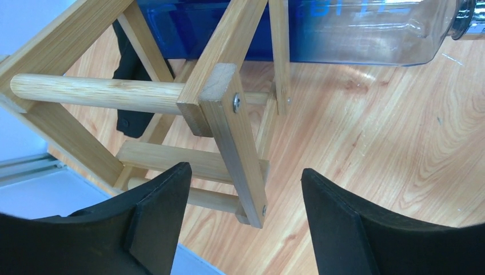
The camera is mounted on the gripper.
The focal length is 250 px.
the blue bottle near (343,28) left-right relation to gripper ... Right
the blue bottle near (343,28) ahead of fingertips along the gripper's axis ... 0.13 meters
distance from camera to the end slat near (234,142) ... 0.10 meters
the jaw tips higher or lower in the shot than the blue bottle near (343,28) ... Lower
